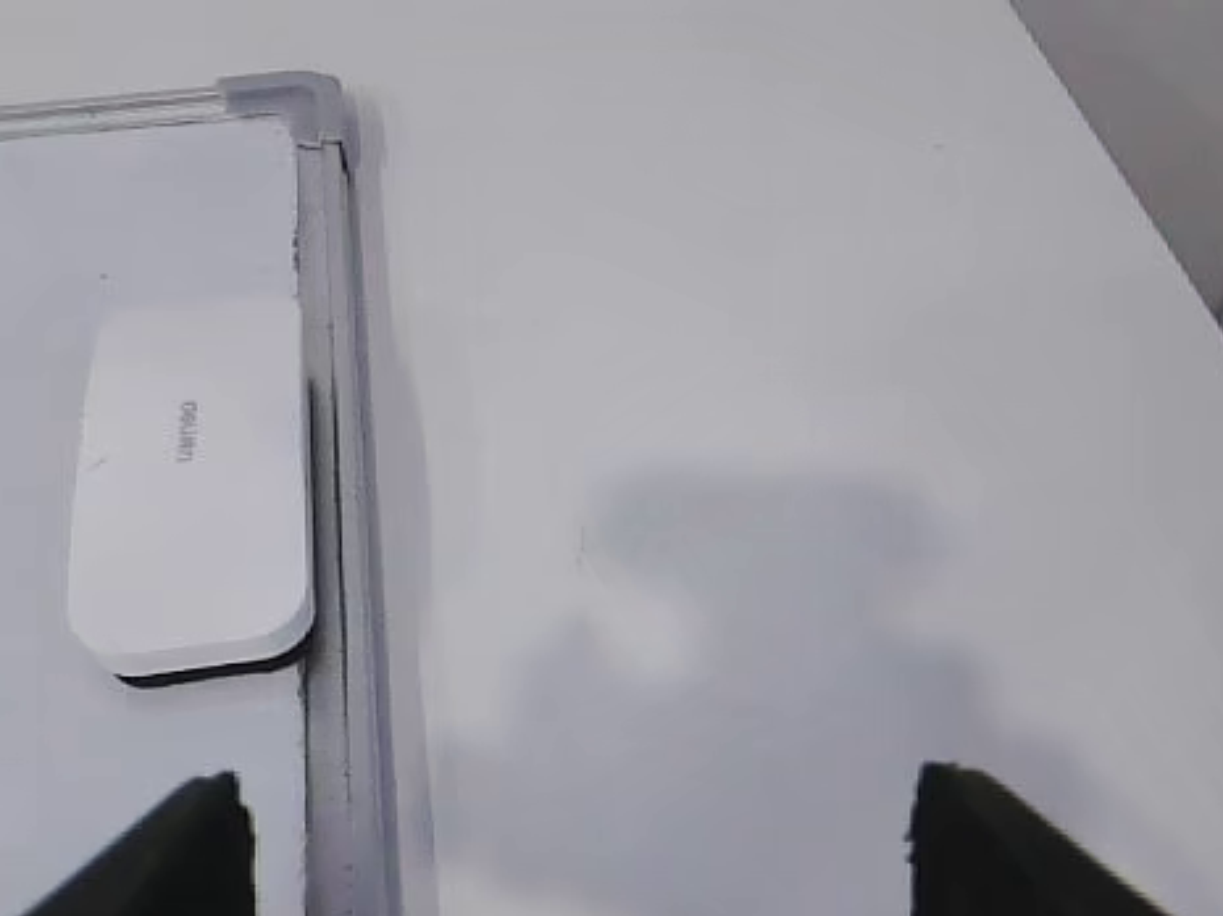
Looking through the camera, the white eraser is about 0.340m away.
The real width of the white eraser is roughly 0.062m.
